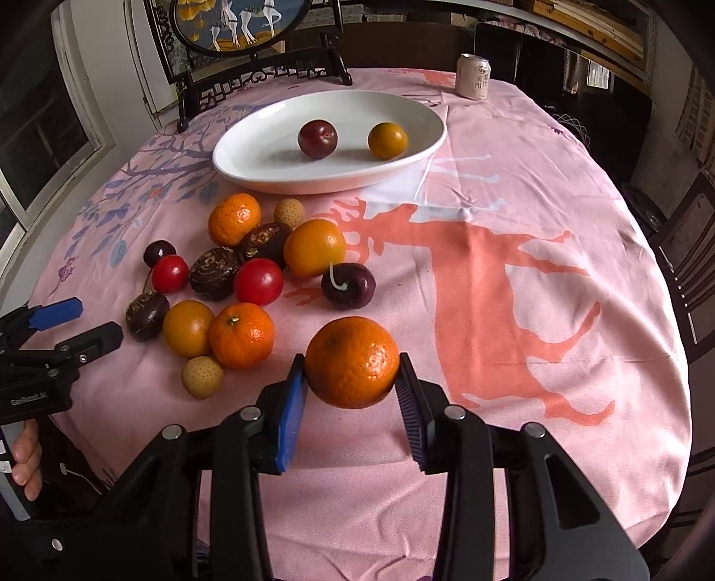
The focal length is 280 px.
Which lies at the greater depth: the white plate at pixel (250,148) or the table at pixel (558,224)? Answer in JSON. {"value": "white plate"}
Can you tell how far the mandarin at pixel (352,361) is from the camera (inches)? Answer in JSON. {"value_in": 3.9}
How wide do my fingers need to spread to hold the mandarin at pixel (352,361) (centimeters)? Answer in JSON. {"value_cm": 3.7}
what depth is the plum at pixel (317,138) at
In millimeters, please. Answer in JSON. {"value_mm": 239}
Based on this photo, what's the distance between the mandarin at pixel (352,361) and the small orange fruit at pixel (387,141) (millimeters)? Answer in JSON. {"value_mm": 214}
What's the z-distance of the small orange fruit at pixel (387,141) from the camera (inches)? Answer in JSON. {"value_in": 9.0}
